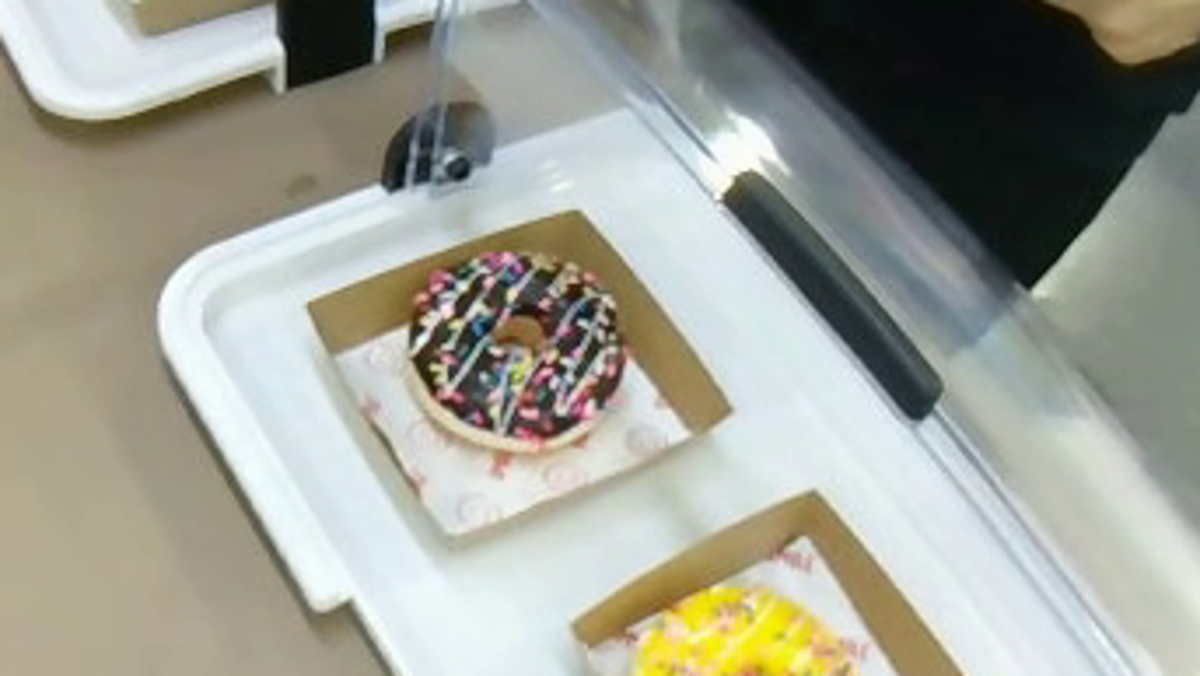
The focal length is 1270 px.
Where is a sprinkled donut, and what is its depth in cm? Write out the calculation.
Position in the image: (512, 338)
Edge pixels: (411, 352), (624, 352)
Apparent span = 624 − 411 = 213 px
Actual span ≈ 9.0 cm
Depth = focal length × actual span / apparent span = 1270 × 9.0 / 213 = 53.7 cm
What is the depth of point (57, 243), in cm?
57.4
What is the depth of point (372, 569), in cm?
49.9
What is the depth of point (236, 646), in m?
0.487
